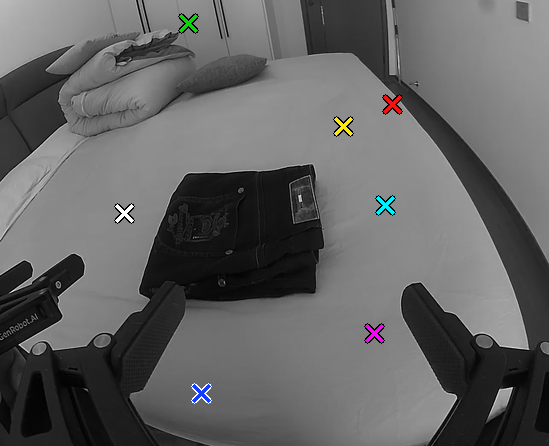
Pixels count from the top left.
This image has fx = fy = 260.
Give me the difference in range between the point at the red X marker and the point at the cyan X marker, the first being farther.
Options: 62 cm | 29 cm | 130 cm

29 cm

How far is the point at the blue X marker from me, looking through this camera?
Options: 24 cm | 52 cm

24 cm

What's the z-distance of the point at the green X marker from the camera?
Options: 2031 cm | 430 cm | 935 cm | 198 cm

198 cm

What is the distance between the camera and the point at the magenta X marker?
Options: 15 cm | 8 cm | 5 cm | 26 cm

26 cm

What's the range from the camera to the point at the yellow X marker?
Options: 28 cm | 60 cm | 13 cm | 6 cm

60 cm

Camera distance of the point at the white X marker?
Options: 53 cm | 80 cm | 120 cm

53 cm

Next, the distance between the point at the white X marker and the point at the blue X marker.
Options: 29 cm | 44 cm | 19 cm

44 cm

